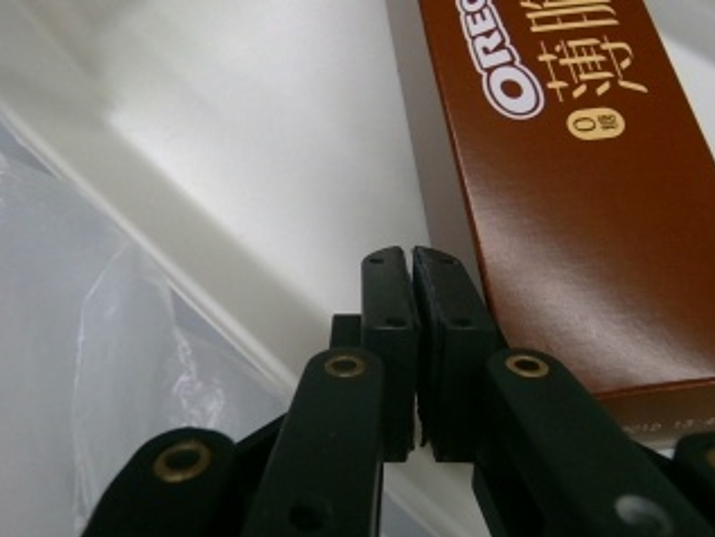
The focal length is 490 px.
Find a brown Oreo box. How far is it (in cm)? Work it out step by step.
Pixel: (578, 206)
Opposite edges: (468, 263), (709, 155)
Apparent size = √((709 - 468)² + (263 - 155)²) = 264 px
Physical size ≈ 5.1 cm
Distance = focal length · physical size / apparent size = 490 · 5.1 / 264 = 9.5 cm
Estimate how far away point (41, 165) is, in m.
0.164
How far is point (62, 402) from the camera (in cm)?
13.8
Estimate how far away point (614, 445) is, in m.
0.055
